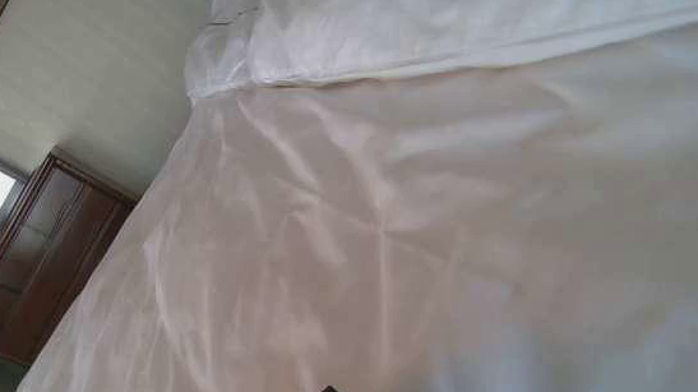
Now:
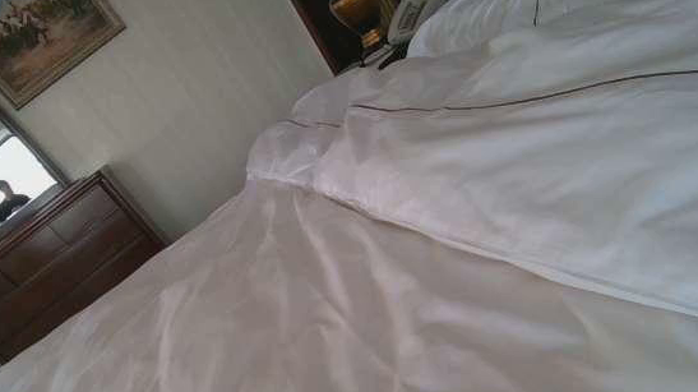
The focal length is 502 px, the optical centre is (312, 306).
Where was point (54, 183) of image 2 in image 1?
[14, 182]
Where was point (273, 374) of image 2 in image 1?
[263, 276]
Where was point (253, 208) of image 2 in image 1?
[204, 129]
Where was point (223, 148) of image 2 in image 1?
[165, 87]
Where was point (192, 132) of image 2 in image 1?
[127, 81]
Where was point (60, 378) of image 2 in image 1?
[79, 358]
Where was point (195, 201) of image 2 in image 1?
[157, 152]
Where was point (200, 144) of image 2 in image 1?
[141, 91]
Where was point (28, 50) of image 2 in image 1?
out of view
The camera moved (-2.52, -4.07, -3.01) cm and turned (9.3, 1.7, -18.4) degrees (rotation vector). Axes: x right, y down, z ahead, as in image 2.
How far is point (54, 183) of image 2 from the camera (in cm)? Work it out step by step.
In image 1: (14, 182)
Lens distortion: small
With the camera's turn undone = (14, 182) rotated by (-9.3, -1.7, 18.4) degrees = (47, 176)
Parallax in x = 47 - 54 = -7 px, too small to triangulate
Depth by eye: about 294.7 cm
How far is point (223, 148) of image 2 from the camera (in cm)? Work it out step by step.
In image 1: (165, 87)
Lens distortion: small
With the camera's turn undone = (165, 87) rotated by (-9.3, -1.7, 18.4) degrees = (219, 141)
Parallax in y = 141 - 148 = -7 px, too small to triangulate
Depth by eye: about 322.2 cm
